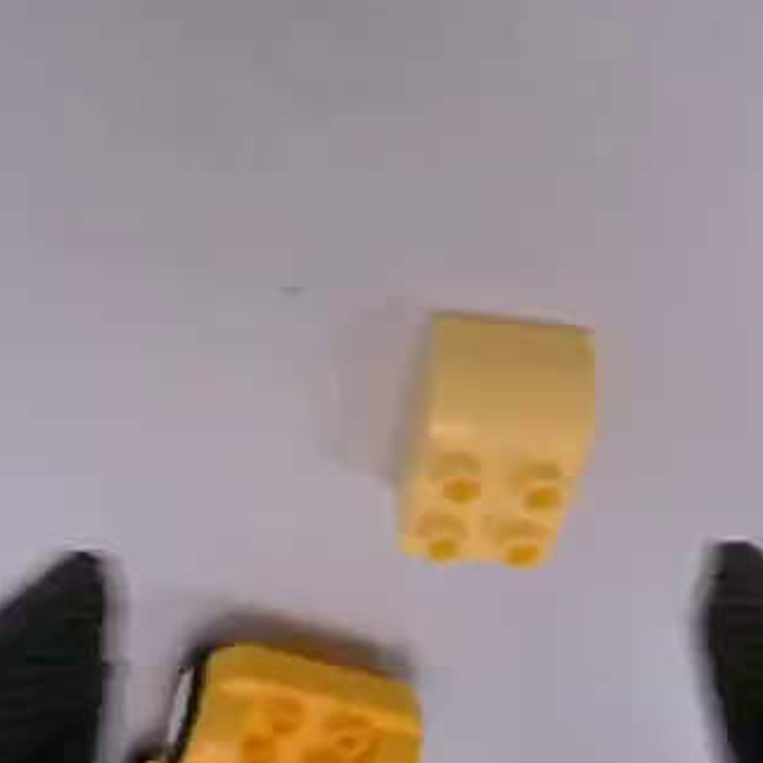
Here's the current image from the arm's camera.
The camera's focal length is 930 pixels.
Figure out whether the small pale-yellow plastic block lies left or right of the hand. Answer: right
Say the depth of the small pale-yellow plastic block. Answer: about 17.0cm
